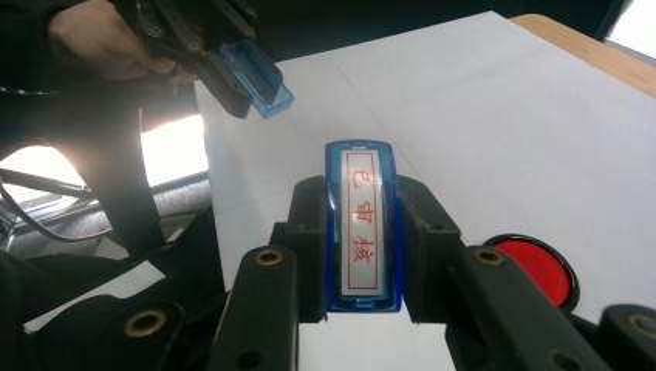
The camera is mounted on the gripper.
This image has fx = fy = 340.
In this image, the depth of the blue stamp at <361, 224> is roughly 9 cm.
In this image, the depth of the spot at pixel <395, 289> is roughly 9 cm.
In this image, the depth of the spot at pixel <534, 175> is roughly 32 cm.
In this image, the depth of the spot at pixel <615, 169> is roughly 32 cm.
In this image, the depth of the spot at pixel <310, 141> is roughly 38 cm.
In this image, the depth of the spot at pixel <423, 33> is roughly 52 cm.
